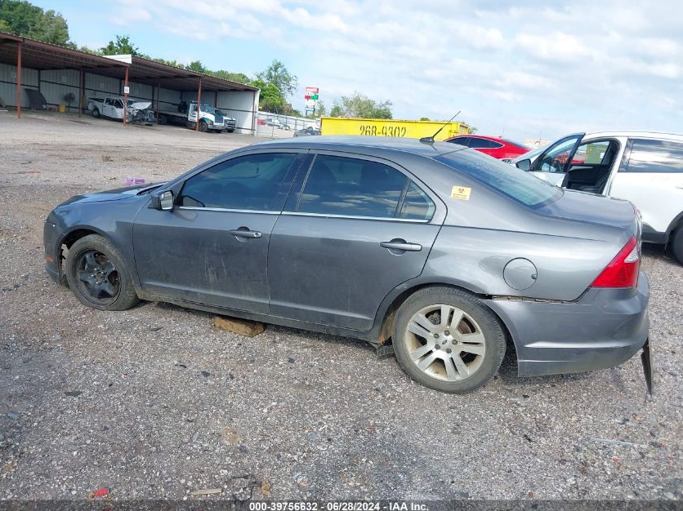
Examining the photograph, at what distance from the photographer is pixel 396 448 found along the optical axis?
117 inches

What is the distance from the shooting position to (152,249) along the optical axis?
427 cm

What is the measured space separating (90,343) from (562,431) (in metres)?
3.33

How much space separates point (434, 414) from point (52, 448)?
7.04ft

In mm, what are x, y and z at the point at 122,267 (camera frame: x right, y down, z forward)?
(-1798, 98, 4461)

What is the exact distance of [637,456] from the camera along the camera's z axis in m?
2.96

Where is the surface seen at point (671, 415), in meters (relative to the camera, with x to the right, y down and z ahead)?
(2.05, 1.00, 3.37)

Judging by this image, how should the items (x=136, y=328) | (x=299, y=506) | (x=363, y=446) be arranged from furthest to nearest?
(x=136, y=328), (x=363, y=446), (x=299, y=506)

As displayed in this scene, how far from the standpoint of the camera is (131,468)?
108 inches

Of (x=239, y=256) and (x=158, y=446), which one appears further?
(x=239, y=256)

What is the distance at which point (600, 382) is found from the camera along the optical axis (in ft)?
12.3

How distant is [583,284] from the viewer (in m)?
3.11

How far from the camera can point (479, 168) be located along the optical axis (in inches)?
149

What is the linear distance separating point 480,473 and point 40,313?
12.2ft

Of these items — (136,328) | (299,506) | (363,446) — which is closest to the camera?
(299,506)

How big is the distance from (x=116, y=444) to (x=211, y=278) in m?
1.46

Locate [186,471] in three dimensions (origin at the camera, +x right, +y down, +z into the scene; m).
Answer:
(-0.78, 1.09, 2.74)

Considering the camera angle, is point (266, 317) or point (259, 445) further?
point (266, 317)

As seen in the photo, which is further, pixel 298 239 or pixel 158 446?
pixel 298 239

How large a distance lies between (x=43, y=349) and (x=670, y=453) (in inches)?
161

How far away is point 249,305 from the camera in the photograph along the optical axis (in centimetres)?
401

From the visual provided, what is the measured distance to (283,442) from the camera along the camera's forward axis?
9.87 ft

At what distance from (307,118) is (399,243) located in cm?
6607
